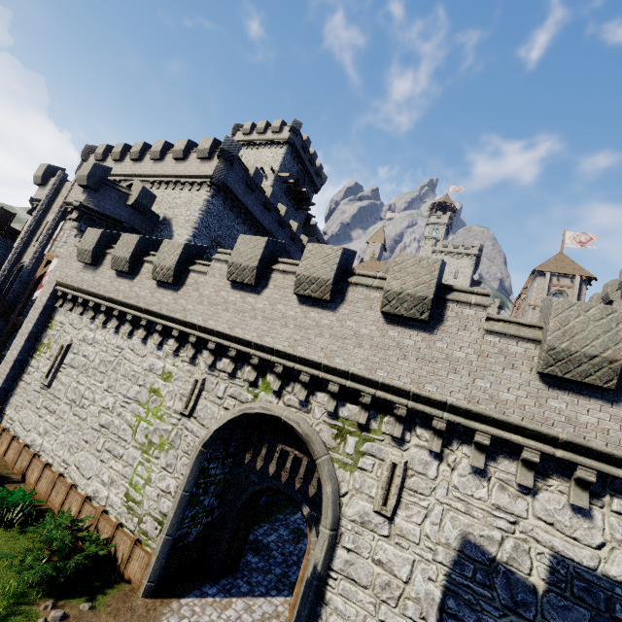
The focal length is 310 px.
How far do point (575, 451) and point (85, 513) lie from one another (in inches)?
611

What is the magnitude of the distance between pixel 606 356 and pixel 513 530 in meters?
4.41

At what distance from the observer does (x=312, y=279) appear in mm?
10086

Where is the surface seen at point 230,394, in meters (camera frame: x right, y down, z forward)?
(-2.83, 2.93, 10.97)

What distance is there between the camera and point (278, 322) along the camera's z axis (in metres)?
10.6

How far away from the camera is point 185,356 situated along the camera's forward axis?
1230 centimetres

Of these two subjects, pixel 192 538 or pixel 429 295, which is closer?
pixel 429 295

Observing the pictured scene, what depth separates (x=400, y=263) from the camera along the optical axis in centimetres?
908

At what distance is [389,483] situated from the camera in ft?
27.0

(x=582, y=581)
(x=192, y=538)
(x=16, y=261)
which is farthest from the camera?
(x=16, y=261)

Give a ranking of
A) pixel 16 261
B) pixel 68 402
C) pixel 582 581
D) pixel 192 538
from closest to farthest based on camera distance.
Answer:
pixel 582 581, pixel 192 538, pixel 68 402, pixel 16 261

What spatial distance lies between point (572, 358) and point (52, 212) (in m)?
33.1

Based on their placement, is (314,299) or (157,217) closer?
(314,299)

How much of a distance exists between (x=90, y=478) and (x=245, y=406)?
7.42 m

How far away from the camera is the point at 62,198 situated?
23703 millimetres

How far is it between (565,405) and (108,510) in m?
14.8

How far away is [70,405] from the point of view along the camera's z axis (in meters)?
13.9

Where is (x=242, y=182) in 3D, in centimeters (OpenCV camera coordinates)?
(-591, -1111, 2683)

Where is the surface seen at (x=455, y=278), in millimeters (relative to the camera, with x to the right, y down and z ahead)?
(34747, -7838, 74875)

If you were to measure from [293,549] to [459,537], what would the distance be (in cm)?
1028

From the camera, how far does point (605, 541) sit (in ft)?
21.4

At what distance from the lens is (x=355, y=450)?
886cm
